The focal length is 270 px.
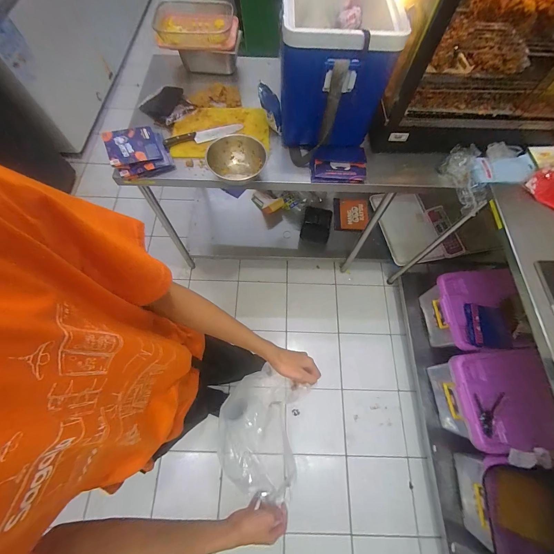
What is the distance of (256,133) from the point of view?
3.242 ft

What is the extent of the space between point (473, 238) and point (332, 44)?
107.7 cm

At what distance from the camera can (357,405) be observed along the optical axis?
1391 millimetres

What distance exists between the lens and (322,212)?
1592mm

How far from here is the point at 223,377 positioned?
850 mm

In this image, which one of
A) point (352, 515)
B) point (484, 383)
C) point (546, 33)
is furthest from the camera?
point (352, 515)

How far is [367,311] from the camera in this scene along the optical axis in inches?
61.16

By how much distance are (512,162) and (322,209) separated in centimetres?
86.8

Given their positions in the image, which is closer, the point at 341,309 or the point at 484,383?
the point at 484,383

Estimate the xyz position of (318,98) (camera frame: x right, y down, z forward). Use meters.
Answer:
(0.125, -0.537, 0.799)

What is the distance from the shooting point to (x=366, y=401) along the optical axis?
1.397 meters

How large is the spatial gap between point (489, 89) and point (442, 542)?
1.777m

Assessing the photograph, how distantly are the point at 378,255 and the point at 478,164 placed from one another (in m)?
0.713

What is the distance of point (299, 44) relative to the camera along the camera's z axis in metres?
0.685

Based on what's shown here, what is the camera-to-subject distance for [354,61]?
2.227 feet

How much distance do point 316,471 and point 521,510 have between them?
77.8cm

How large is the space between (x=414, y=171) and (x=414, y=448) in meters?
1.294

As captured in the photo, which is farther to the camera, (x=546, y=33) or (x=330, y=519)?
(x=330, y=519)

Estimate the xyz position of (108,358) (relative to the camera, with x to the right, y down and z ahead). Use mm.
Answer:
(-175, 85, 276)

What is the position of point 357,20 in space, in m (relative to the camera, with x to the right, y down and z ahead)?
(0.270, -0.863, 0.894)

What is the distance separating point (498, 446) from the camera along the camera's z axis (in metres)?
0.987

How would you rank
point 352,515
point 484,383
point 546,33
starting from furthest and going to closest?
point 352,515, point 484,383, point 546,33

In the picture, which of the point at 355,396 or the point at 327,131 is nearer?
the point at 327,131
